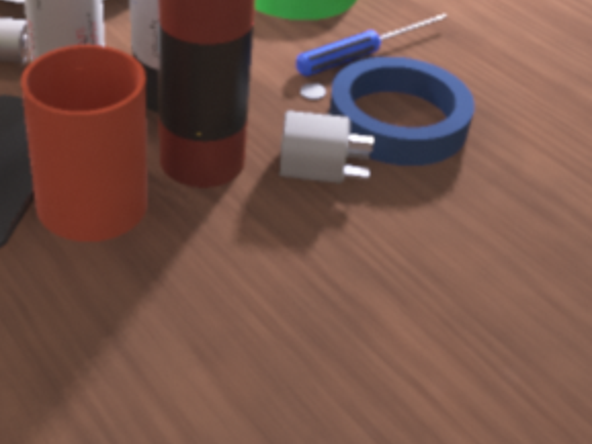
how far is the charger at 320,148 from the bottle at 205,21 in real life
about 126 millimetres
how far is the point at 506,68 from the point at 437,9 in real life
about 99 millimetres
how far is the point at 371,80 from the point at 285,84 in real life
about 66 millimetres
